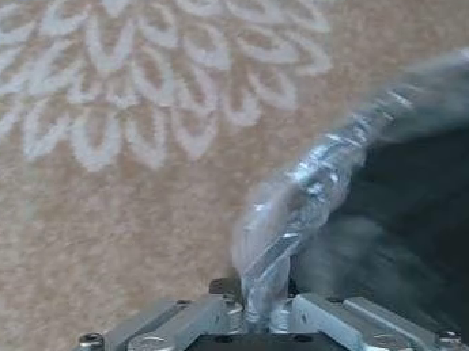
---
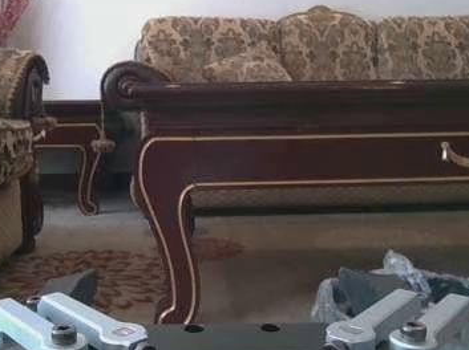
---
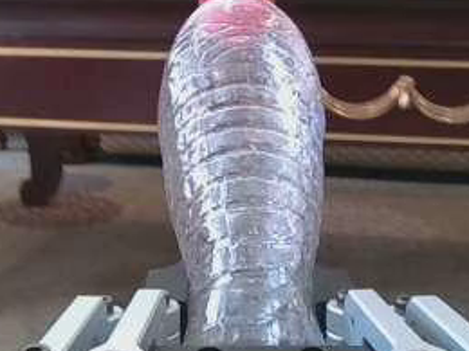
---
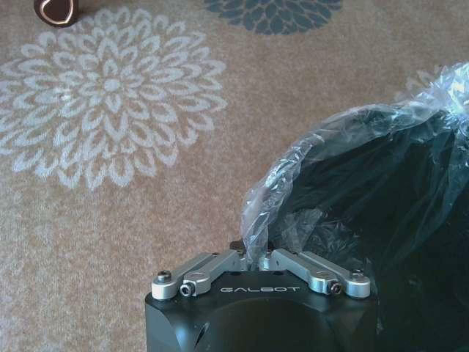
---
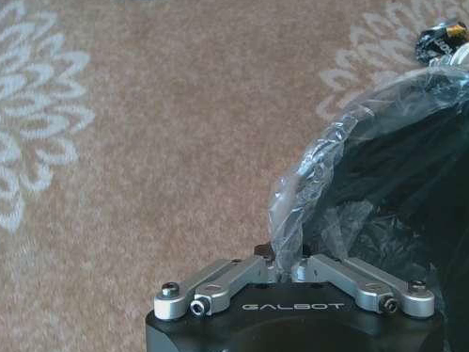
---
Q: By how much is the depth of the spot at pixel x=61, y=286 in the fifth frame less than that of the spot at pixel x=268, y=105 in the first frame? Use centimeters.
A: 6.5cm.
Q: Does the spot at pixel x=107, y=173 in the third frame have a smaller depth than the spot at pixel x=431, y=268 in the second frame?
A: No.
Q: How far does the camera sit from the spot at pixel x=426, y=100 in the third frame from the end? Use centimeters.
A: 83.3cm.
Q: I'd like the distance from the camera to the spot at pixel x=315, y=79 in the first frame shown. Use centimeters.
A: 51.1cm.
